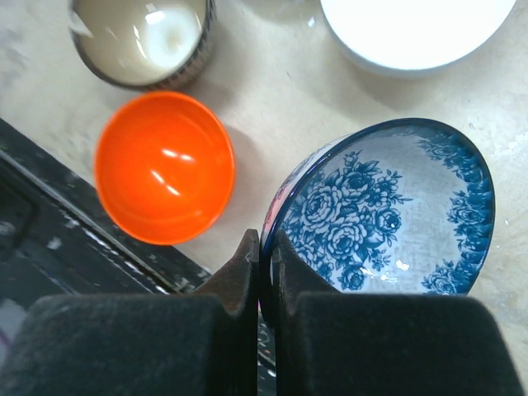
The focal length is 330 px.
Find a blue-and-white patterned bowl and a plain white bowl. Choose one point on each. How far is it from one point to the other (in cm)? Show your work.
Blue-and-white patterned bowl: at (388, 210), depth ≈ 16.8 cm
Plain white bowl: at (406, 39), depth ≈ 20.4 cm
Offset across the image ≈ 11.1 cm
Depth offset = 20.4 - 16.8 = 3.6 cm
Straight-line distance = sqrt(offset across the image^2 + depth offset^2) = sqrt(11.1^2 + 3.6^2) = 11.7 cm
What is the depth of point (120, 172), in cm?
26.0
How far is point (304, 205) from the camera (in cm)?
15.0
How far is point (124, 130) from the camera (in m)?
0.25
